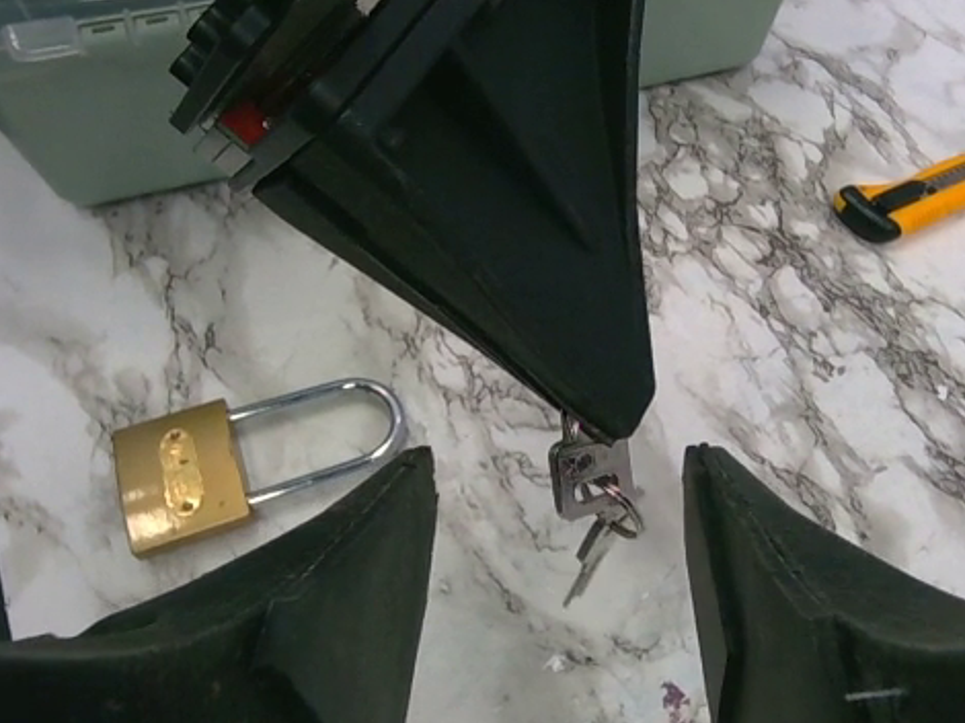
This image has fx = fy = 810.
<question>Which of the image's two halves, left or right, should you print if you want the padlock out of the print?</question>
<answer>Right.</answer>
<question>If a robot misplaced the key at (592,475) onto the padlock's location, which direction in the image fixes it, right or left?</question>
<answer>Right.</answer>
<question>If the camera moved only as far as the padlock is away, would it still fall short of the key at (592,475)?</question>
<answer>No.</answer>
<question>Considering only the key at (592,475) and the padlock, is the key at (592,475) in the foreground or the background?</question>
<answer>The foreground.</answer>
